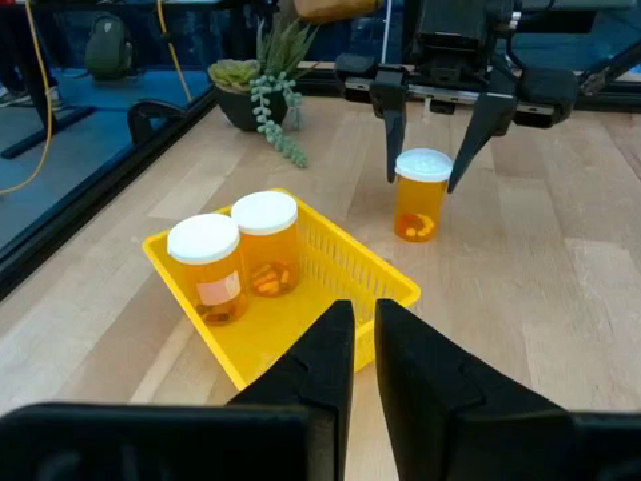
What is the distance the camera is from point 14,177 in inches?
90.11

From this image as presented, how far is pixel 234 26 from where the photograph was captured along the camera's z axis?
1.98 m

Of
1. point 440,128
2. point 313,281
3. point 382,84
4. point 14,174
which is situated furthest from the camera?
point 14,174

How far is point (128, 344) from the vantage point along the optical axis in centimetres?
28.9

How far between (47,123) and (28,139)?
14.8 centimetres

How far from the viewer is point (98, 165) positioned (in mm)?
2367

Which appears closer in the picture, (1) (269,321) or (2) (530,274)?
(1) (269,321)

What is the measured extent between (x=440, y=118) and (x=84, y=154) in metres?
2.46

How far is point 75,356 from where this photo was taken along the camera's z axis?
0.924 feet

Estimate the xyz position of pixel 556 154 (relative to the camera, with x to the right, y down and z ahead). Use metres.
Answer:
(0.266, -0.097, 0.492)

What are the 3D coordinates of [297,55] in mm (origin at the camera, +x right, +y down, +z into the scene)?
(-29, -225, 527)

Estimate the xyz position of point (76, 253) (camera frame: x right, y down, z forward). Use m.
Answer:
(-0.211, 0.011, 0.368)

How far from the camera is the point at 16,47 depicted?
2316mm

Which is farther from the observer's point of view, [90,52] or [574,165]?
[90,52]

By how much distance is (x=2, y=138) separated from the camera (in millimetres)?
2691

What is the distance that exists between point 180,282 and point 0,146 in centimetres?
304.4

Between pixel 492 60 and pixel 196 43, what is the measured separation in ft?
8.66

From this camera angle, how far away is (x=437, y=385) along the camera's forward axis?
0.06 metres

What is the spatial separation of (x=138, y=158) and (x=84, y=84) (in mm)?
3627

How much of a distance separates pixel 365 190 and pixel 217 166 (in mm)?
172

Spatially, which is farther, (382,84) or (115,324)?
(382,84)

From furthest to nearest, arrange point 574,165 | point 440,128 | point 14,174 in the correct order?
point 14,174 → point 440,128 → point 574,165

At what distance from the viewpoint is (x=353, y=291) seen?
0.30 metres
